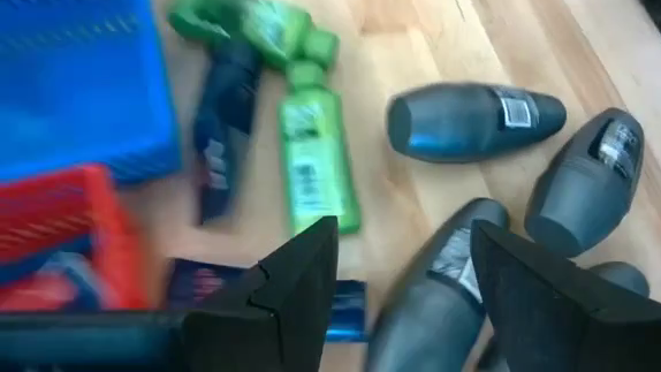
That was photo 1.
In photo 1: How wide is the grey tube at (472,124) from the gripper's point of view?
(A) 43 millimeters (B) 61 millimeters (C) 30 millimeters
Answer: (A)
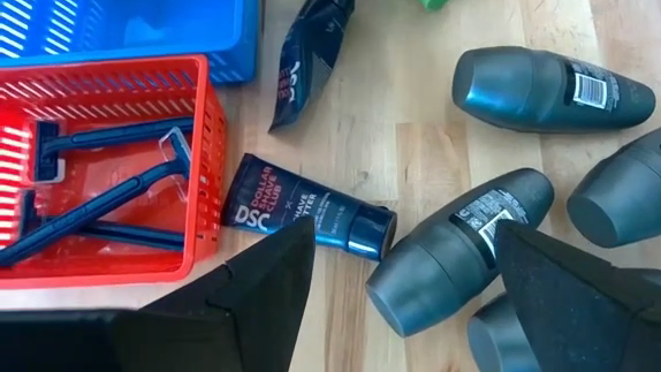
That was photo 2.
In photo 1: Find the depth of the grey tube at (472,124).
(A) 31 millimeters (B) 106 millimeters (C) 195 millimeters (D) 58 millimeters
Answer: (C)
